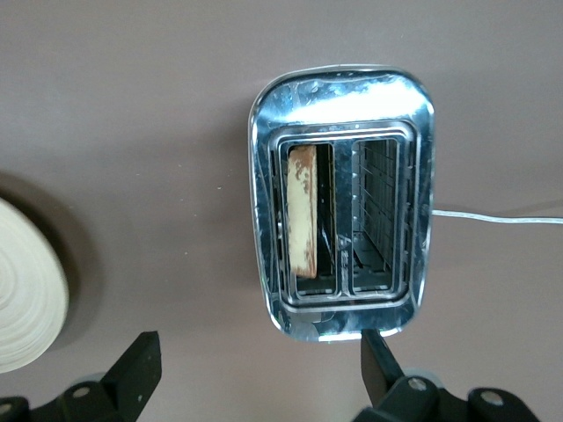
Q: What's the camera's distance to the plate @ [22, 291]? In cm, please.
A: Depth: 48.4 cm.
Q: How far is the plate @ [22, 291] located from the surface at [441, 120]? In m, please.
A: Around 0.627 m, point to point.
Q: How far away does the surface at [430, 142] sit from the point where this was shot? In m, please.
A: Close to 0.271 m.
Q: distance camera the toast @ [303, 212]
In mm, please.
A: 279 mm.
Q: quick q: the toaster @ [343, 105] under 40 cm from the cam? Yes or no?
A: Yes
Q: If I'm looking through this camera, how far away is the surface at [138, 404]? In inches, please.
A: Somewhere near 4.9 in.
